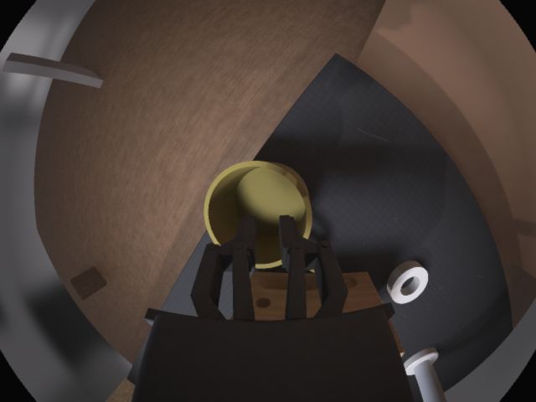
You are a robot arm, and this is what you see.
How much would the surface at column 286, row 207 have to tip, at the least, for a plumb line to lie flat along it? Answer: 90 deg
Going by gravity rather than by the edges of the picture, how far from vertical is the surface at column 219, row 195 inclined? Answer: 0 deg
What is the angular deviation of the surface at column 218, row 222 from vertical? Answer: 0 deg
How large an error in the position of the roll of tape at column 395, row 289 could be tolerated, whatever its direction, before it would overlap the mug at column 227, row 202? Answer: 11 centimetres
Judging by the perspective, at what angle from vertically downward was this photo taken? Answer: 15 deg
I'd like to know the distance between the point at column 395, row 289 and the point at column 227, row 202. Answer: 24 centimetres
